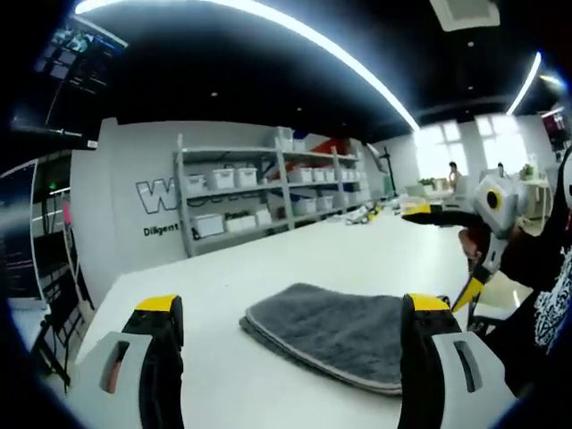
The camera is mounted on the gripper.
[request] The surface at [391, 126] and the surface at [405, 147]: distance? Answer in a sentence.
[reply] The real-world distance between the surface at [391, 126] and the surface at [405, 147] is approximately 0.85 m.
[request] Quick one: depth of the surface at [203, 238]? Answer in a sentence.
[reply] The depth of the surface at [203, 238] is 2.29 m.
[request] Need depth of the surface at [351, 110] from the camera. Answer in a sentence.
[reply] The distance from the camera to the surface at [351, 110] comes out to 3.62 m.
[request] Depth reading at the surface at [405, 147]? Answer in a sentence.
[reply] The surface at [405, 147] lies at roughly 4.91 m from the camera.
[request] Figure out whether the surface at [176, 201] or the surface at [340, 109] is nearer the camera. Answer in a sentence.
[reply] Between the surface at [340, 109] and the surface at [176, 201], the one closer to the camera is the surface at [176, 201].
